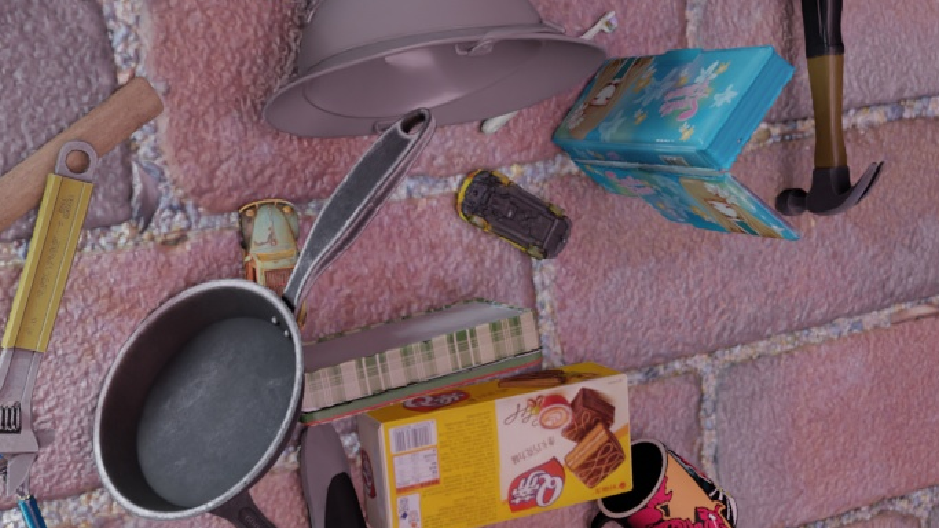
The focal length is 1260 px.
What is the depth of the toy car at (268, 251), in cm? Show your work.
Edge pixels: (278, 198), (278, 293)
True size ≈ 7.4 cm
Size in pixels = 293 − 198 = 95 px
Depth = focal length × true size / size in pixels = 1260 × 7.4 / 95 = 98.1 cm
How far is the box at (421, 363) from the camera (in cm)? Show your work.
Edge pixels: (304, 386), (536, 324)
True size ≈ 19.0 cm
Size in pixels = √((536 − 304)² + (386 − 324)²) = 240 px
Depth = focal length × true size / size in pixels = 1260 × 19.0 / 240 = 99.8 cm
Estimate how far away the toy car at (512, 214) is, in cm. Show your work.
Edge pixels: (460, 184), (566, 242)
True size ≈ 10.1 cm
Size in pixels = √((566 − 460)² + (242 − 184)²) = 121 px
Depth = focal length × true size / size in pixels = 1260 × 10.1 / 121 = 105.2 cm
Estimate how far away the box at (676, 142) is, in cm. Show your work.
Edge pixels: (554, 132), (798, 236)
True size ≈ 20.9 cm
Size in pixels = √((798 − 554)² + (236 − 132)²) = 265 px
Depth = focal length × true size / size in pixels = 1260 × 20.9 / 265 = 99.4 cm
